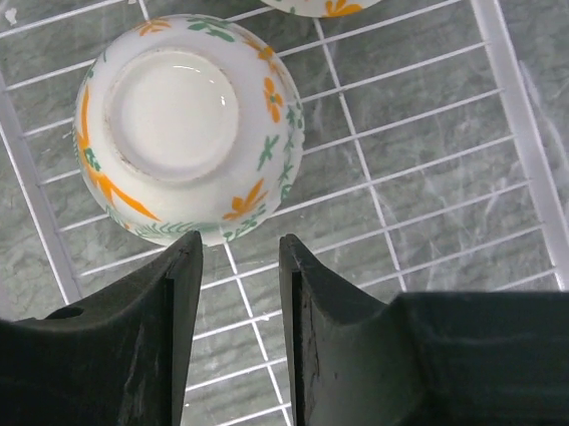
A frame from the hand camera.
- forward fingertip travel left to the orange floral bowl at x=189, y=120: 3.9 cm
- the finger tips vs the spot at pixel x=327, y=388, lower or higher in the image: higher
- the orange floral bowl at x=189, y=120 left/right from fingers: left by 2.3 cm
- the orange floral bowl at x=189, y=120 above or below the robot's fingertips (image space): above
